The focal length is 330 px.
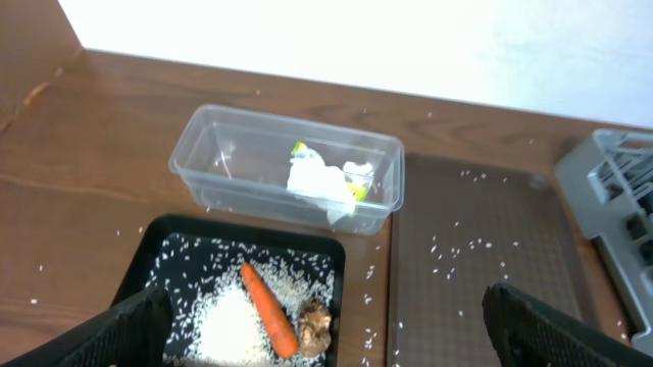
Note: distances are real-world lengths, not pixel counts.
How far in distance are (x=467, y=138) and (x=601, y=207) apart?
0.247m

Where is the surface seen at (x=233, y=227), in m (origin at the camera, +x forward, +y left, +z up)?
(0.469, 0.136, -0.062)

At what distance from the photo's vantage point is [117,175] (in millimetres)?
531

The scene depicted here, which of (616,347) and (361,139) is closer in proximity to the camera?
(616,347)

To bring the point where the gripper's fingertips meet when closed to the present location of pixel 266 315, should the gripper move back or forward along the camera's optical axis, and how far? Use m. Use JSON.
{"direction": "forward", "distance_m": 0.315}

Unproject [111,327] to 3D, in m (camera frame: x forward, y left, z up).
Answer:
(0.070, 0.046, -0.031)

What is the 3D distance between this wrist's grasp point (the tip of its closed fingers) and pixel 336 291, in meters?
0.373

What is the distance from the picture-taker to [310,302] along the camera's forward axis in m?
0.442

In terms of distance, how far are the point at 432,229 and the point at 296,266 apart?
0.223 m

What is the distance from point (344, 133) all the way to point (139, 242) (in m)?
0.339

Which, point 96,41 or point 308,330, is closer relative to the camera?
point 308,330

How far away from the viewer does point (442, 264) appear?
1.628 feet

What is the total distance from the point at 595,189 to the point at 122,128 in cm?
81.9

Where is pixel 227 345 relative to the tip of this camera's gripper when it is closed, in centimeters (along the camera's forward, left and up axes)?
(31.0, 12.4, -16.5)

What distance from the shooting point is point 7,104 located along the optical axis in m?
0.569

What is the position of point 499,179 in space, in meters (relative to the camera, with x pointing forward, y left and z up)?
(0.605, -0.312, 0.007)

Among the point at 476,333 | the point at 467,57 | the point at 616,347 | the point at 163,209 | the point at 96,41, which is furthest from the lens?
the point at 96,41

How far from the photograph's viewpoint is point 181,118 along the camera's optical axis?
61.7cm

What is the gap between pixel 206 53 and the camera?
2.273 ft

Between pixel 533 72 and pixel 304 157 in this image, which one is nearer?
pixel 304 157

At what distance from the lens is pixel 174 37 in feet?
2.190

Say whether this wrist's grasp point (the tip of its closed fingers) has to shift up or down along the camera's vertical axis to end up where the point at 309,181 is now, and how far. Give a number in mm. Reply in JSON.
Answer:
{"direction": "up", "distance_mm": 37}

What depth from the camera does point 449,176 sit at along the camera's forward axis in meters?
0.596

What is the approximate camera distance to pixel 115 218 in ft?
1.605

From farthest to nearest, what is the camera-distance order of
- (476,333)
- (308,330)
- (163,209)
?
(163,209)
(476,333)
(308,330)

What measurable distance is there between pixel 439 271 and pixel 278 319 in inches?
9.57

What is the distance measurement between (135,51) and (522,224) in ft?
2.734
